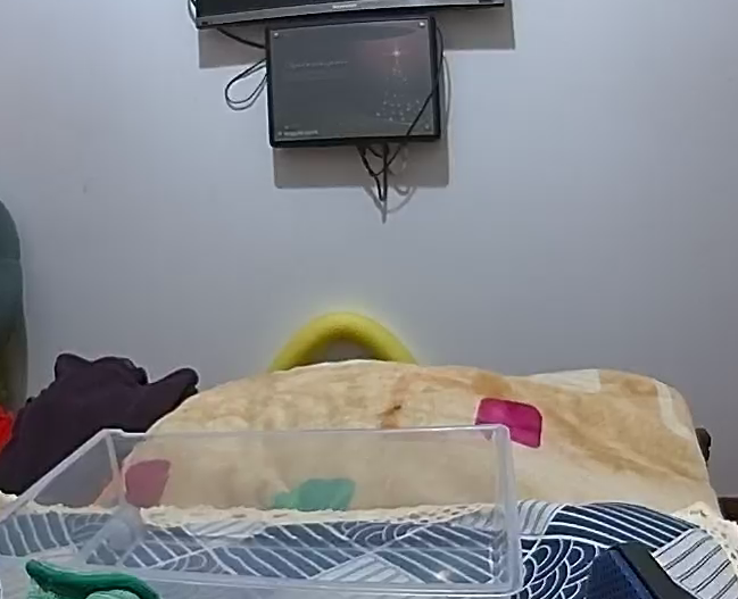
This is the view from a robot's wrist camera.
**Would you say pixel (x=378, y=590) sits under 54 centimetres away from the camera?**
yes

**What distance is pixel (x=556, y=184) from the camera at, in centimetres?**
About 158.9 centimetres from the camera.

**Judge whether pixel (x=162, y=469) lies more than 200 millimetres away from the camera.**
yes

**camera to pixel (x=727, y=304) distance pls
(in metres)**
It's 1.573 metres away.

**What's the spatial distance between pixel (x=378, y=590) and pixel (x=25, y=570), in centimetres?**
About 14.3 centimetres, straight-line.

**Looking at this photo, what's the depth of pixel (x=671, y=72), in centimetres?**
Its depth is about 150.1 centimetres.

